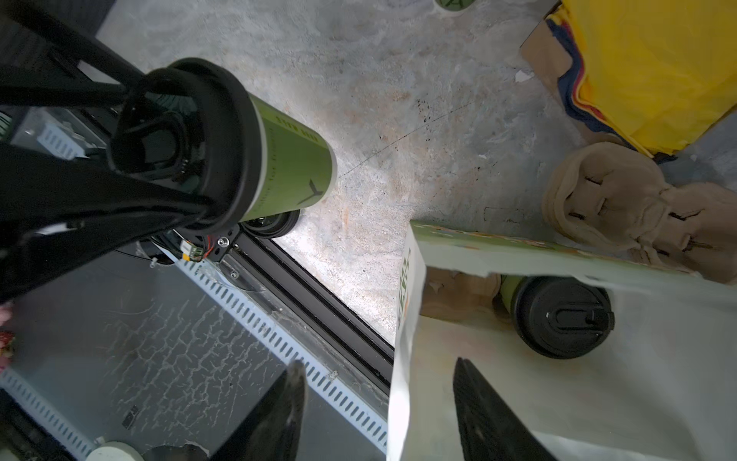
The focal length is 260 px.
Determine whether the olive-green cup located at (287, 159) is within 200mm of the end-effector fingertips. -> yep
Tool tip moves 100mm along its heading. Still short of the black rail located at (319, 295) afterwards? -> yep
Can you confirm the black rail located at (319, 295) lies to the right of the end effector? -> nope
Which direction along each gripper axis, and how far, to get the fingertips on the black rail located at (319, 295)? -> 91mm left, 184mm down, 259mm forward
